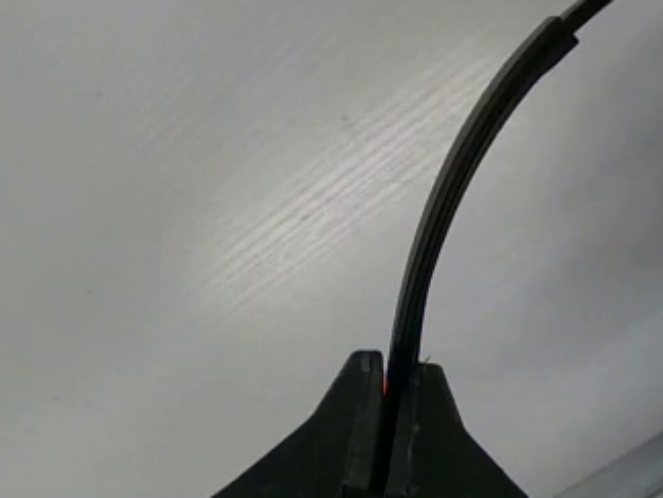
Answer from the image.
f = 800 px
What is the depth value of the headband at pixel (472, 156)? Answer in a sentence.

The camera's distance to the headband at pixel (472, 156) comes out to 0.125 meters.

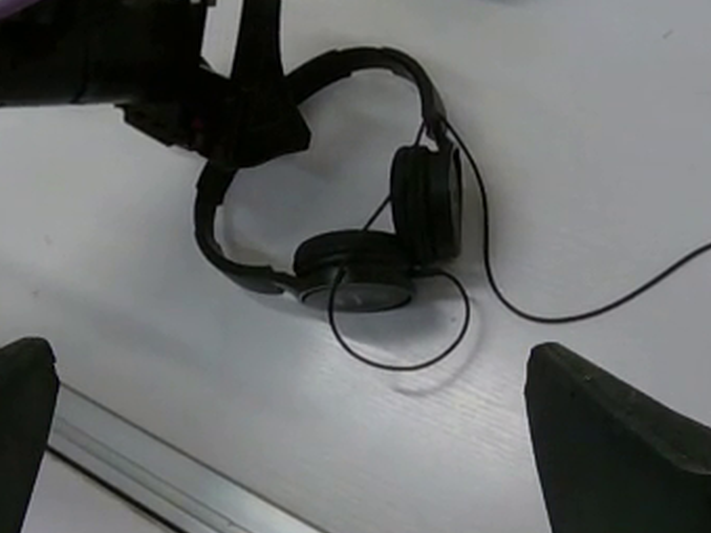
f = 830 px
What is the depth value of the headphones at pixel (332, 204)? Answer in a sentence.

The camera's distance to the headphones at pixel (332, 204) comes out to 0.524 meters.

